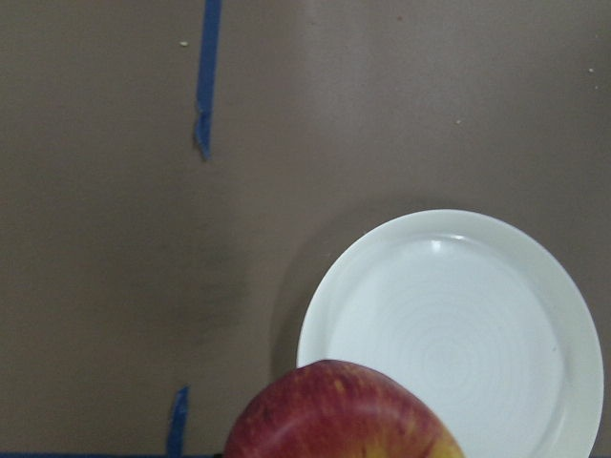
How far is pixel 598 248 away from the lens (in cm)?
25.1

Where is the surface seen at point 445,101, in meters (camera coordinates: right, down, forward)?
(0.080, -0.074, 0.254)

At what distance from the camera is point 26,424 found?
22.5 centimetres

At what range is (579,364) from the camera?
24.8 cm

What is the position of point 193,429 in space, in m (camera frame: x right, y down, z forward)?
(-0.058, 0.103, 0.229)

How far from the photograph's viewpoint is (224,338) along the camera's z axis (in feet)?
0.769

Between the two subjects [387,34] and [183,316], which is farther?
[387,34]

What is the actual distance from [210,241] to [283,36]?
123 millimetres

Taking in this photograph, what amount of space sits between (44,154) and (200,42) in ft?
0.342

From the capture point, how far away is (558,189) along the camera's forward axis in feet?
0.827

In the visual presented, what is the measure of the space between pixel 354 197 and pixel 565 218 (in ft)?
0.397

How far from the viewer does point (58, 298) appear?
232 millimetres

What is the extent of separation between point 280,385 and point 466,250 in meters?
0.149

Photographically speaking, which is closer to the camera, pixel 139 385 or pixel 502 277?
pixel 139 385

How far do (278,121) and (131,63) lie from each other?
0.087 meters

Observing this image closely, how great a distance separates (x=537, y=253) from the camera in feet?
0.814

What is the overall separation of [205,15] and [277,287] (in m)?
0.158

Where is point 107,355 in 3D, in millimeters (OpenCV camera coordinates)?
(-103, 65, 231)

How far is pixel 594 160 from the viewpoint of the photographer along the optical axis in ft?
0.835

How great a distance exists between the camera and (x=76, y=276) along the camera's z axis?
23.3cm

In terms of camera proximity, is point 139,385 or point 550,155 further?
point 550,155
